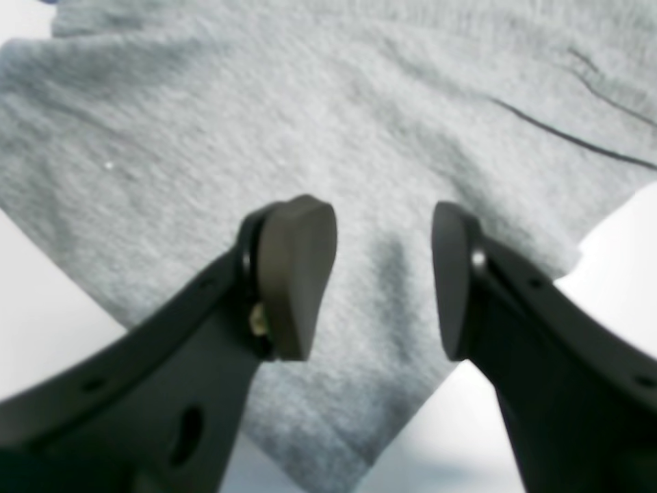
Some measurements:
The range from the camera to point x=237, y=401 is 3.4 inches.
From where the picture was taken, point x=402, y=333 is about 5.6 inches away.
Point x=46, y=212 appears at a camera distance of 5.2 inches.
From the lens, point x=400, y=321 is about 5.6 inches away.
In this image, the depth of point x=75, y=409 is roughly 2.1 inches.
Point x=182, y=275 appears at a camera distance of 5.3 inches.
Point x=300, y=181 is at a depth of 5.4 inches.
